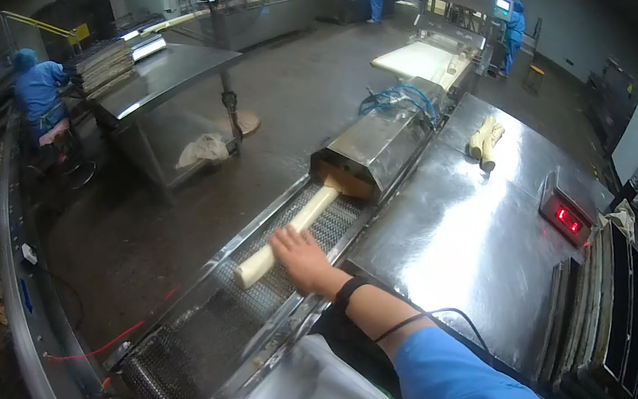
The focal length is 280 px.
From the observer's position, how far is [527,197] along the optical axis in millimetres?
783

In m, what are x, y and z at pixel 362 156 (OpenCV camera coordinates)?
(0.105, -0.102, 0.660)

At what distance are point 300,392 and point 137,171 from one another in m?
1.801

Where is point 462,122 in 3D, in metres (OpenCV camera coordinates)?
(0.609, -0.328, 1.035)

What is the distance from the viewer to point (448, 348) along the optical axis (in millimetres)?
256

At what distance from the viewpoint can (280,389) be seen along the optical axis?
555 mm

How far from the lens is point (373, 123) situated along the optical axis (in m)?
0.778

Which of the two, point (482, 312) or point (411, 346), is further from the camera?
point (482, 312)

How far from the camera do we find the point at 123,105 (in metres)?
1.097

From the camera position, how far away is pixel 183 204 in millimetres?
1644

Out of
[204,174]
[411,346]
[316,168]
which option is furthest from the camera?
[204,174]

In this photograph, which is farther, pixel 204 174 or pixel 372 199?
pixel 204 174

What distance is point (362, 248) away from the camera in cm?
63.5

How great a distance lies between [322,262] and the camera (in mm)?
540

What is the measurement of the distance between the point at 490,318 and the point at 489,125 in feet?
2.656

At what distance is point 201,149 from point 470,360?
1.833 meters

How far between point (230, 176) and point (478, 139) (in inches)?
58.92

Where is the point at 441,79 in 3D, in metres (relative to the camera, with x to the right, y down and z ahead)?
(0.652, -0.628, 1.258)

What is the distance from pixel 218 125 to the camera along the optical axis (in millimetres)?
1964

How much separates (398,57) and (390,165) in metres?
1.030

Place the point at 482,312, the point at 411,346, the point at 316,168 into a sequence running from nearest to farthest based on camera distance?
the point at 411,346 → the point at 482,312 → the point at 316,168

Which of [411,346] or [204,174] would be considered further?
[204,174]

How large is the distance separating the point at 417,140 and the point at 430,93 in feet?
1.026
